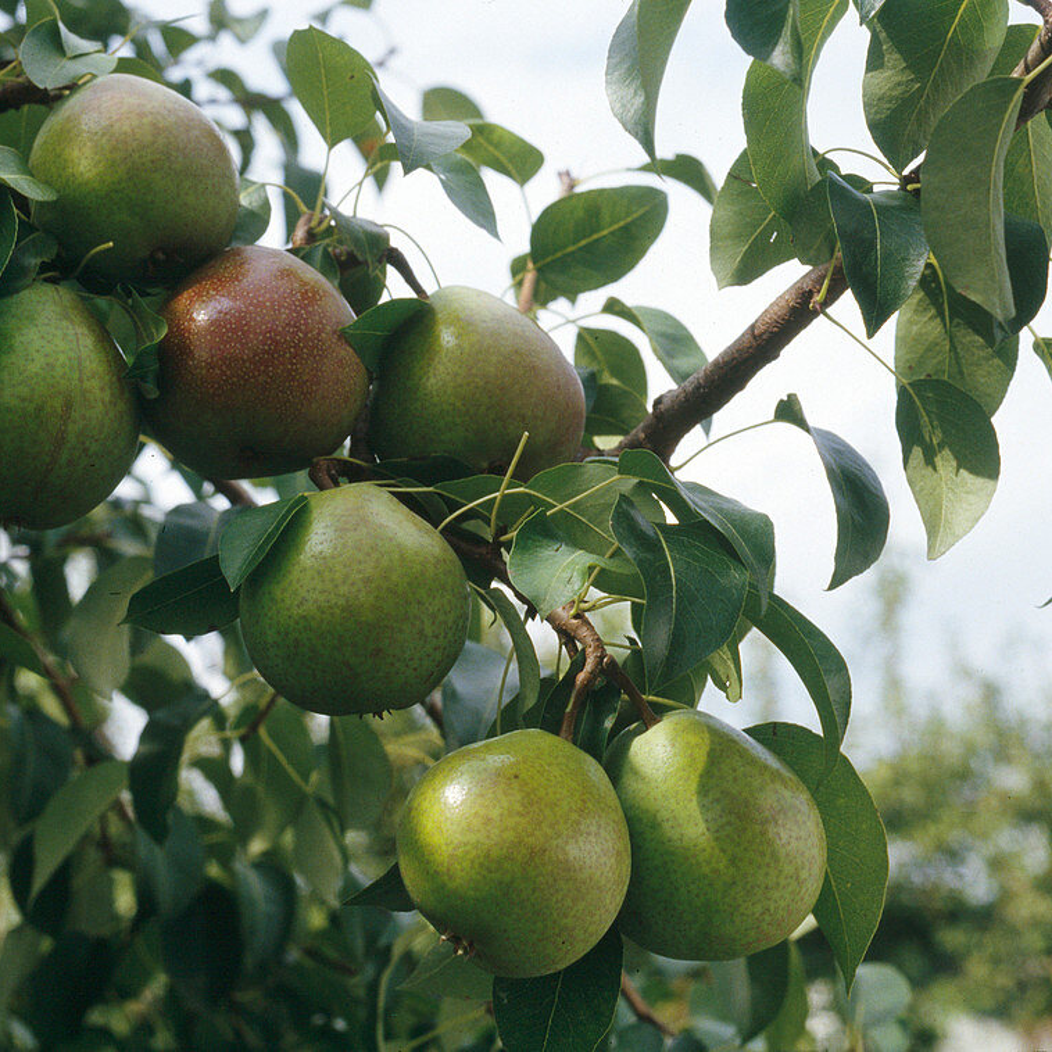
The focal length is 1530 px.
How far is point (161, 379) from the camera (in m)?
0.54
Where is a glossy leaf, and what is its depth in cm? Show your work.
Position in the image: (972, 193)
Opposite edges: (972, 296), (974, 86)
Size in pixels = sqrt((974 - 972)^2 + (296 - 86)^2) = 210 px
True size ≈ 6.6 cm
Depth = focal length * true size / size in pixels = 1530 * 6.6 / 210 = 48.1 cm
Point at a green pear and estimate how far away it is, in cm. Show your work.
Position in the image: (712, 840)
Opposite edges: (672, 712), (748, 954)
Size in pixels = sqrt((748 - 672)^2 + (954 - 712)^2) = 254 px
True size ≈ 7.8 cm
Depth = focal length * true size / size in pixels = 1530 * 7.8 / 254 = 47.0 cm
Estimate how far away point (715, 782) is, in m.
0.47
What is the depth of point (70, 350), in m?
0.51
